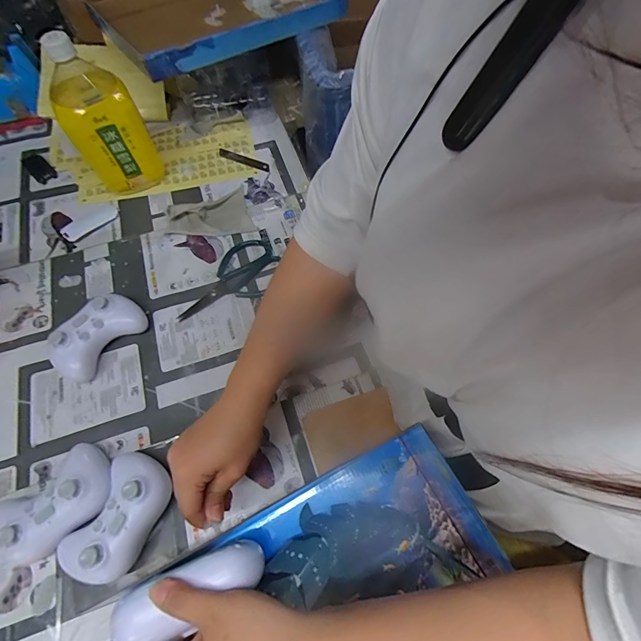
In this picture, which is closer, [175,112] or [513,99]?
[513,99]

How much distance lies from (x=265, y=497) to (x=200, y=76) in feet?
2.001

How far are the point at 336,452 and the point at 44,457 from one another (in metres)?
0.331

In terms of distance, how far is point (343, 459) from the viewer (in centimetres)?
39.0

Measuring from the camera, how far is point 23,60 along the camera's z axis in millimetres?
573

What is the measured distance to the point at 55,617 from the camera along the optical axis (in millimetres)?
337

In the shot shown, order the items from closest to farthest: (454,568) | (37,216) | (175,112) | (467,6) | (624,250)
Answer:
(624,250) < (467,6) < (454,568) < (37,216) < (175,112)

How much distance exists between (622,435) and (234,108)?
2.229ft

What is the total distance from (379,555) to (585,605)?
0.593ft

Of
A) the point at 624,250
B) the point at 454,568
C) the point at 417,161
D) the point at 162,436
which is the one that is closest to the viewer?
the point at 624,250

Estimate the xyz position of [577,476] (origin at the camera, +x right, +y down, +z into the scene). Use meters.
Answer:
(0.096, 0.058, 0.132)

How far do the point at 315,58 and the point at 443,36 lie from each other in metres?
0.463

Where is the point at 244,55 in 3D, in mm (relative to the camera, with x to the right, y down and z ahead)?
(-118, -412, 548)

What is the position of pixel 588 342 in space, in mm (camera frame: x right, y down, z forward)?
(99, 8, 131)

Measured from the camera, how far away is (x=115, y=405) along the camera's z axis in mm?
424

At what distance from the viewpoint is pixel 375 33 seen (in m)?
0.218

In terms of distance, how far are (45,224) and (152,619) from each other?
553 millimetres

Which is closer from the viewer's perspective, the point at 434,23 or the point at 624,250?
the point at 624,250

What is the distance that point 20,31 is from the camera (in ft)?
2.239

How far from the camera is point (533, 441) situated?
0.148 meters

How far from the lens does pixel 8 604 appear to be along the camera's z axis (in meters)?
0.343

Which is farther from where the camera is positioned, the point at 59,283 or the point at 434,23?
the point at 59,283

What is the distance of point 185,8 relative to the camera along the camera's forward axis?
0.613m
